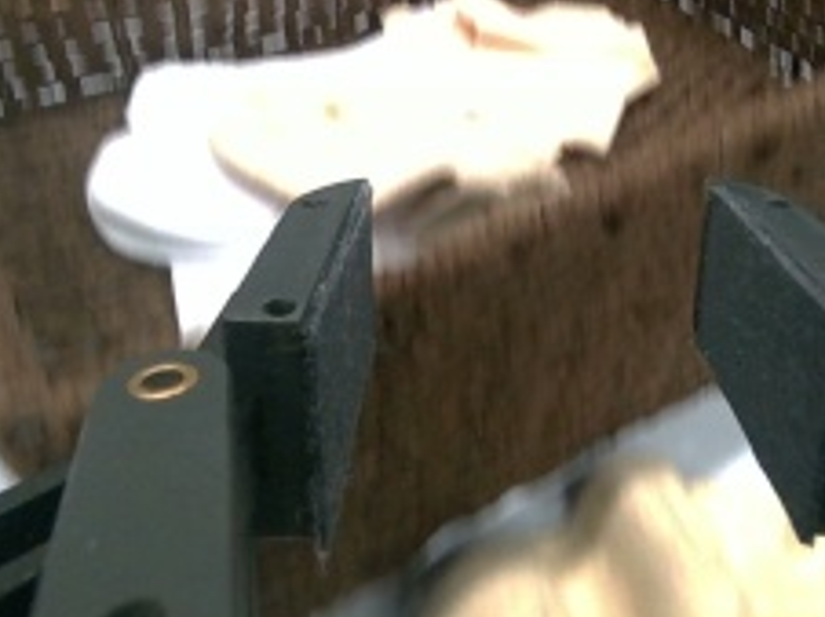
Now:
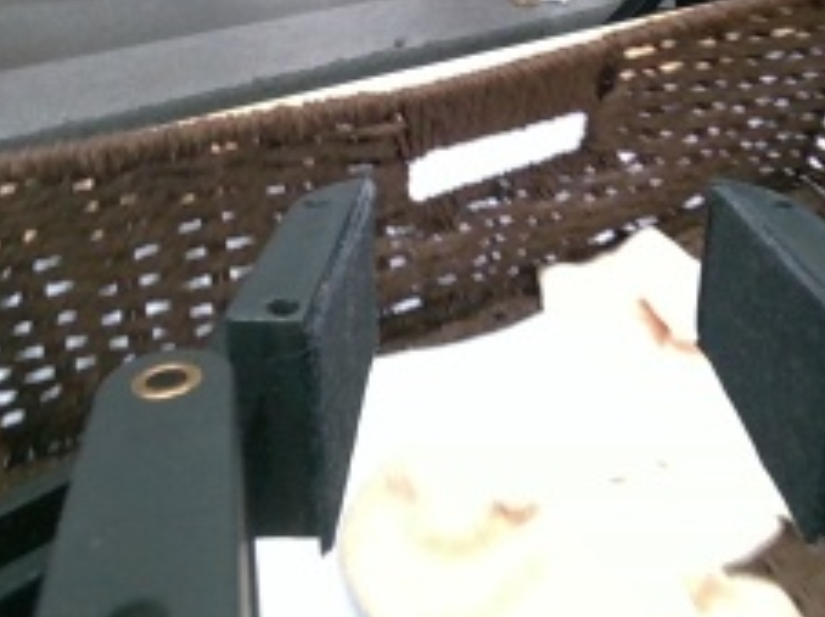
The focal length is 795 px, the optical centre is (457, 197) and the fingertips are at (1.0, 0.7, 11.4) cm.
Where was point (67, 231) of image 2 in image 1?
out of view
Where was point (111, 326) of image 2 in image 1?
[21, 13]
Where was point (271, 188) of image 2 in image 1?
out of view
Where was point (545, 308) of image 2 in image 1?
[385, 34]
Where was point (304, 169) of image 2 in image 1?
out of view
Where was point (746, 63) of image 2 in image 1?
out of view
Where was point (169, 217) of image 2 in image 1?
out of view
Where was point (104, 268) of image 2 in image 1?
out of view
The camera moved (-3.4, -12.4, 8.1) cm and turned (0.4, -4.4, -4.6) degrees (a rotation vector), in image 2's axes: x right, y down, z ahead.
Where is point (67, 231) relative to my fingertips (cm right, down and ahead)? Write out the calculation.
In image 1: out of view, so can't triangulate
Depth ≈ 22.5 cm
Right of the camera = (x - centre x) × depth / focal length = (67 - 457) × 22.5 / 795 = -11.0 cm
Down from the camera = (y - centre y) × depth / focal length = (231 - 197) × 22.5 / 795 = 1.0 cm
From the fingertips = (right, down, depth) - fingertips = (-11.0, 1.0, 22.5) - (1.0, 0.7, 11.4) = (-12.0, 0.3, 11.1) cm
Is that point where the fingertips would close? no
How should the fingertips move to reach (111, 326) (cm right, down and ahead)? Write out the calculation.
In image 1: (21, 13)
Lens distortion: small
Without the rotation = (21, 13) rotated by (-0.4, 4.4, 4.6) degrees = (113, -5)
Shift in y = -5 - 326 = -331 px
Pixels from centre = -5 - 197 = -202 px
Depth = (focal length × move down - pixels from centre × move ahead) / shift = (795 × (-12.4) - (-202) × 8.1) / (-331) = (-9858 - (-1636.2)) / (-331) = -8221.8 / (-331) = 24.8 cm
Right of the camera = (x - centre x) × depth / focal length = (111 - 457) × 24.8 / 795 = -10.8 cm
Down from the camera = (y - centre y) × depth / focal length = (326 - 197) × 24.8 / 795 = 4.0 cm
From the fingertips = (right, down, depth) - fingertips = (-10.8, 4.0, 24.8) - (1.0, 0.7, 11.4) = (-11.8, 3.3, 13.4) cm
Is that point where the fingertips would close? no
